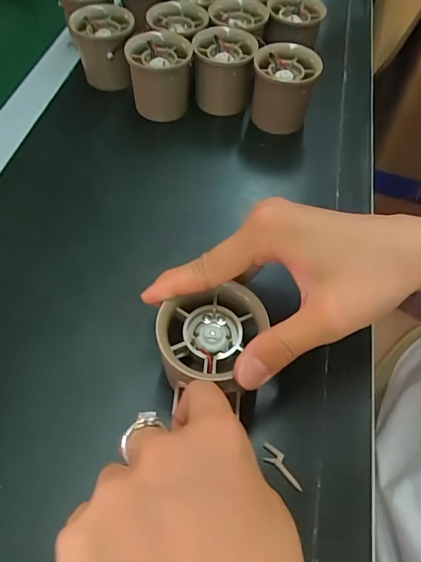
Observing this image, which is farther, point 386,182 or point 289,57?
point 386,182

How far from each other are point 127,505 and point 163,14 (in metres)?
0.411

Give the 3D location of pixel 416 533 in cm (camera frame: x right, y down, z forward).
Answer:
(14.9, 18.2, 28.4)

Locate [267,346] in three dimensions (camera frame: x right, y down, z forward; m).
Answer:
(0.026, 0.030, 0.181)

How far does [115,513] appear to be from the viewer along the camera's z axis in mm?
122

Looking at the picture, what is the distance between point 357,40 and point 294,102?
34.1 centimetres

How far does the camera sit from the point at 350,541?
0.848ft

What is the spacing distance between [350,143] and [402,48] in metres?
0.097

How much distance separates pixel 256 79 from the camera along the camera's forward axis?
0.338 m

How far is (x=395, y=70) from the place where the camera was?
0.415 metres

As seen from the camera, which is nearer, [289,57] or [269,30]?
[289,57]

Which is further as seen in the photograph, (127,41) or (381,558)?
(127,41)

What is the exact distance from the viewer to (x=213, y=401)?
6.26 inches

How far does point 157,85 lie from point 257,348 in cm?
26.0

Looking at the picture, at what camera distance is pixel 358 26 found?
55.3 centimetres

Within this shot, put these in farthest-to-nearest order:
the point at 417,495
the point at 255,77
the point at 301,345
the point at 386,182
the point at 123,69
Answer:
the point at 386,182 > the point at 123,69 > the point at 255,77 > the point at 417,495 > the point at 301,345

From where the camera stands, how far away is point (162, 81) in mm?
336

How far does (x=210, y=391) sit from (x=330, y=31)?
0.491 m

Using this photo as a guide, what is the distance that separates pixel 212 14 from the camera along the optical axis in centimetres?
37.7

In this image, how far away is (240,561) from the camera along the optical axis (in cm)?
11.4

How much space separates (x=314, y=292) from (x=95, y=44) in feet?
1.016

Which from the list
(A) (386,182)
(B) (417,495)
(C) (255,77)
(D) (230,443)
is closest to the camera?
(D) (230,443)

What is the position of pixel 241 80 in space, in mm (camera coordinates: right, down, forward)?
(27, -171, 343)
